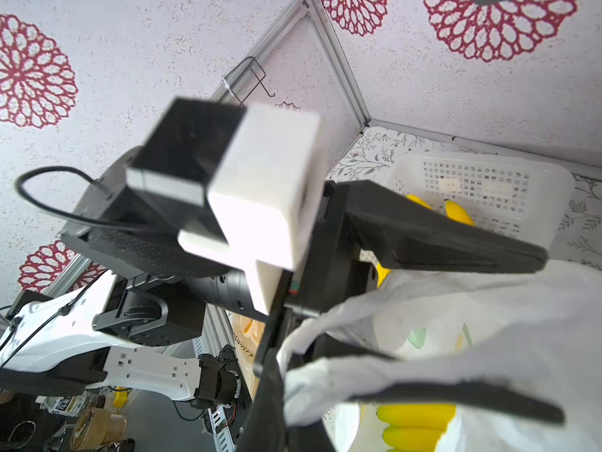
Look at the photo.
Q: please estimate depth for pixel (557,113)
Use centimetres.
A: Roughly 45.2 cm from the viewpoint.
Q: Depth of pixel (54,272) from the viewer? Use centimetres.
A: It's 57.5 cm away.
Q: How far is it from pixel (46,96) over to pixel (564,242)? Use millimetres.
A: Close to 936 mm.
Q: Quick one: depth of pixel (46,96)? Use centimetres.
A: Pixel (46,96) sits about 44.4 cm away.
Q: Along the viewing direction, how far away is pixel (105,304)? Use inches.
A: I'd say 8.7 in.
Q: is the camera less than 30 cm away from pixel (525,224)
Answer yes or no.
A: No
